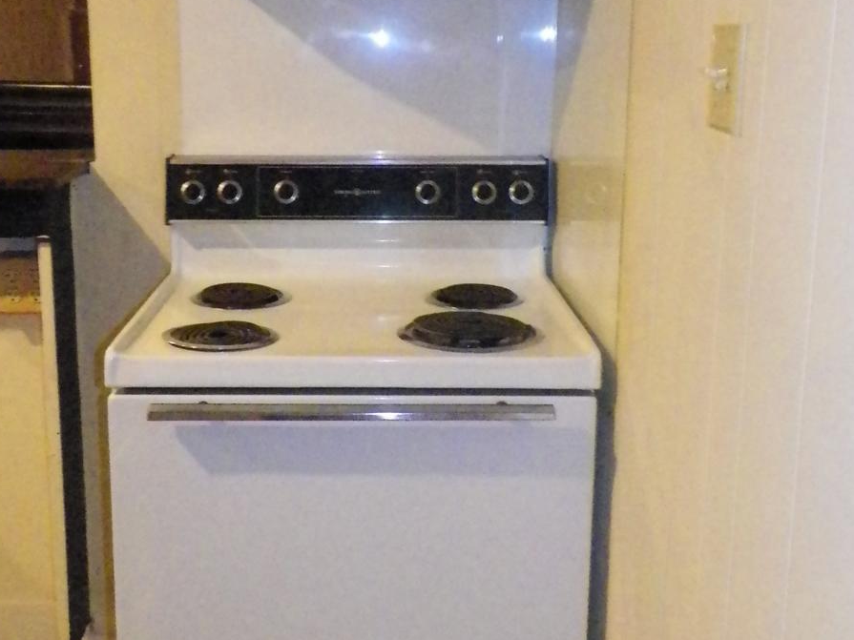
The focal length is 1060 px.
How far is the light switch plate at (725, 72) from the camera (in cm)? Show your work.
Edge pixels: (728, 23), (721, 133)
True span ≈ 11.7 cm
Apparent span = √((728 − 721)² + (133 − 23)²) = 110 px
Depth = focal length × true span ÷ apparent span = 1060 × 11.7 ÷ 110 = 112.7 cm
